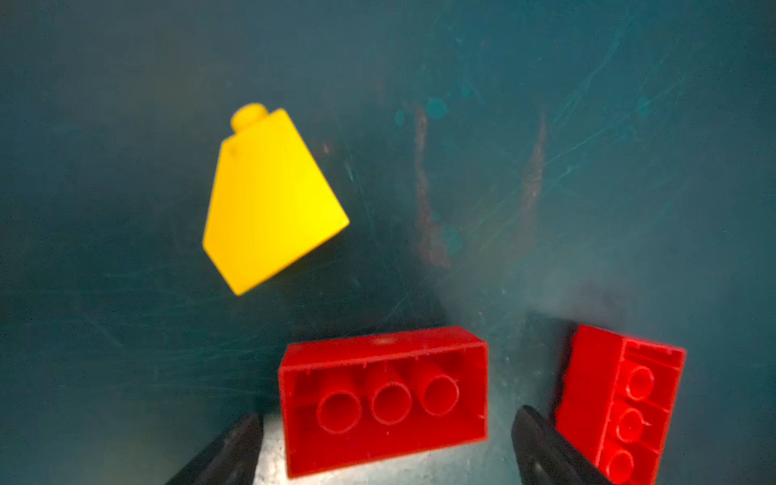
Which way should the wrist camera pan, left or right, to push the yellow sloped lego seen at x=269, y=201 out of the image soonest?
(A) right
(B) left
A

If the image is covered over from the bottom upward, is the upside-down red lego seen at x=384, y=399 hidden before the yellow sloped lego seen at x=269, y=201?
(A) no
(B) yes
B

